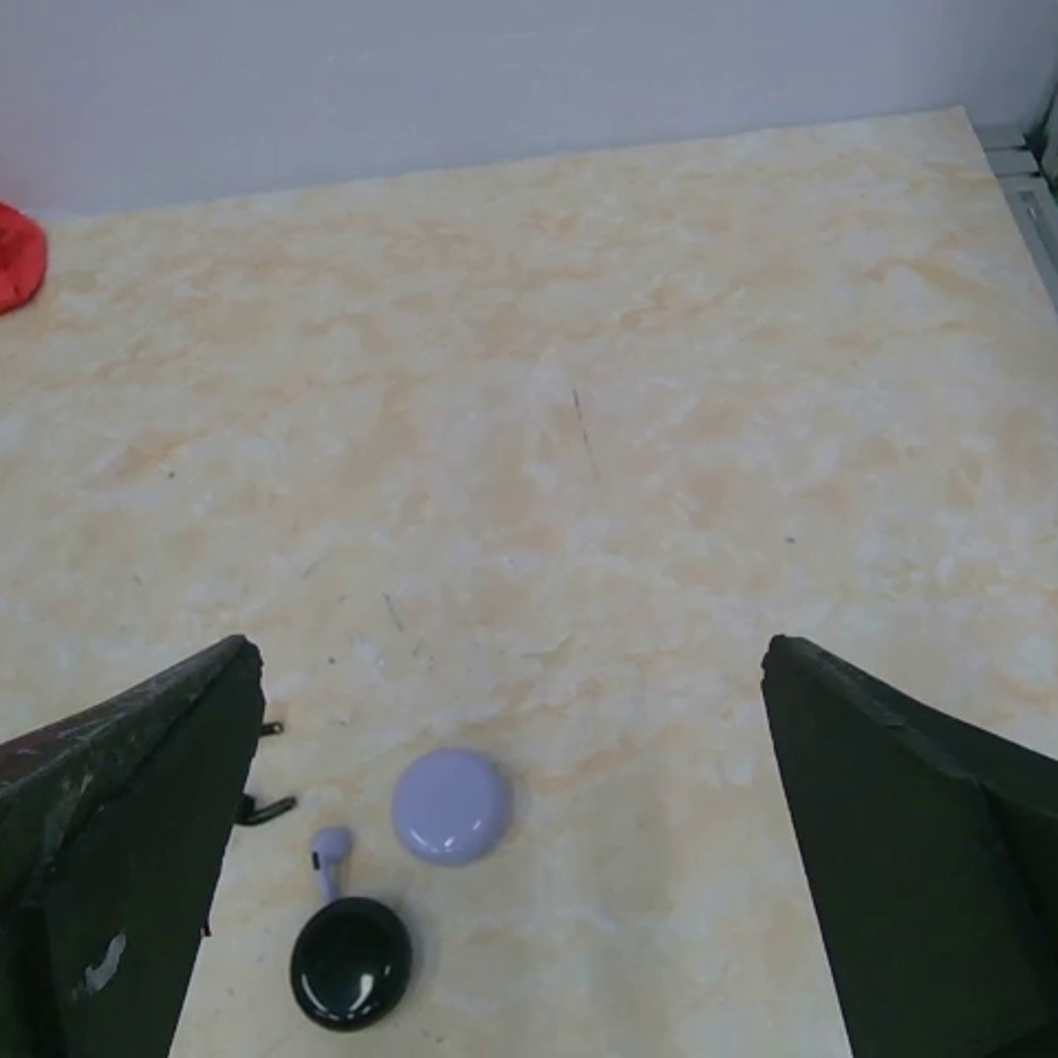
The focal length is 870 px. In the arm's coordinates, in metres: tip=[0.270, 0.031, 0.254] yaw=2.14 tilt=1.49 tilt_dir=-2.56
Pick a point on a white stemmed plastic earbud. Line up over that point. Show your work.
White stemmed plastic earbud: at (331, 843)
Going straight down, the gripper lands at: (613, 930)
Error right in the image: about -0.121 m
Error up in the image: about 0.038 m
Image right, in the arm's axes = (cos(yaw), sin(yaw)) = (cos(2.14), sin(2.14)) = (-0.539, 0.842)
Image up, in the arm's axes = (-sin(yaw), cos(yaw)) = (-0.842, -0.539)
Move = error right * image right + error up * image up = -0.121 * (-0.539, 0.842) + 0.038 * (-0.842, -0.539) = (0.033, -0.122) m
New position = tip + move = (0.270, 0.031) + (0.033, -0.122) = (0.303, -0.091) m
Distance to move = sqrt(0.033^2 + (-0.122)^2) = 0.126 m
Lined up before moving (within 0.02 m)? 0.126 >= 0.02, so no
